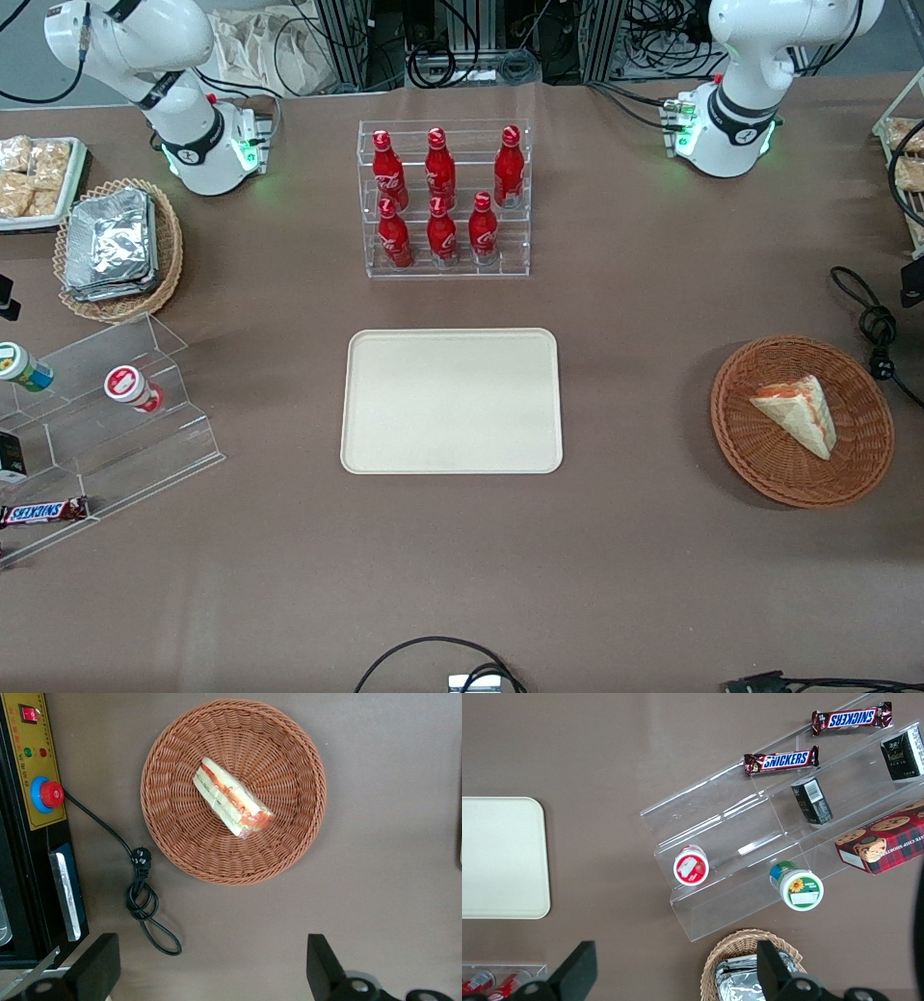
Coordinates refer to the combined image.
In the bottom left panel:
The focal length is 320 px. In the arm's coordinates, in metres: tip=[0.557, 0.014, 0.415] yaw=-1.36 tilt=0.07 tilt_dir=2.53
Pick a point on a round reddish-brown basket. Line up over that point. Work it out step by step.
Round reddish-brown basket: at (283, 745)
Going straight down, the gripper lands at: (239, 831)
Offset right in the image ≈ 0.067 m
Offset up in the image ≈ 0.121 m
Image right, in the arm's axes = (cos(yaw), sin(yaw)) = (cos(-1.36), sin(-1.36)) = (0.209, -0.978)
Image up, in the arm's axes = (-sin(yaw), cos(yaw)) = (0.978, 0.209)
Move = offset right × image right + offset up × image up = 0.067 × (0.209, -0.978) + 0.121 × (0.978, 0.209) = (0.132, -0.040) m
Goal = tip + move = (0.557, 0.014) + (0.132, -0.040) = (0.689, -0.026) m
Length of the move = √(0.132² + (-0.040)²) = 0.138 m
Lined up already (within 0.02 m)? 0.138 ≥ 0.02, so no
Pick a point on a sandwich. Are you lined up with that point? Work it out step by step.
Sandwich: at (232, 798)
Going straight down, the gripper lands at: (239, 831)
Offset right in the image ≈ -0.011 m
Offset up in the image ≈ 0.043 m
Image right, in the arm's axes = (cos(yaw), sin(yaw)) = (cos(-1.36), sin(-1.36)) = (0.209, -0.978)
Image up, in the arm's axes = (-sin(yaw), cos(yaw)) = (0.978, 0.209)
Move = offset right × image right + offset up × image up = -0.011 × (0.209, -0.978) + 0.043 × (0.978, 0.209) = (0.040, 0.020) m
Goal = tip + move = (0.557, 0.014) + (0.040, 0.020) = (0.597, 0.034) m
Length of the move = √(0.040² + 0.020²) = 0.045 m
Lined up (within 0.02 m)? 0.045 ≥ 0.02, so no
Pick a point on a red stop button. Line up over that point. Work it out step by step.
Red stop button: at (52, 795)
Going straight down, the gripper lands at: (239, 831)
Offset right in the image ≈ -0.294 m
Offset up in the image ≈ 0.049 m
Image right, in the arm's axes = (cos(yaw), sin(yaw)) = (cos(-1.36), sin(-1.36)) = (0.209, -0.978)
Image up, in the arm's axes = (-sin(yaw), cos(yaw)) = (0.978, 0.209)
Move = offset right × image right + offset up × image up = -0.294 × (0.209, -0.978) + 0.049 × (0.978, 0.209) = (-0.014, 0.298) m
Goal = tip + move = (0.557, 0.014) + (-0.014, 0.298) = (0.543, 0.312) m
Length of the move = √((-0.014)² + 0.298²) = 0.298 m
Lined up already (within 0.02 m)? 0.298 ≥ 0.02, so no
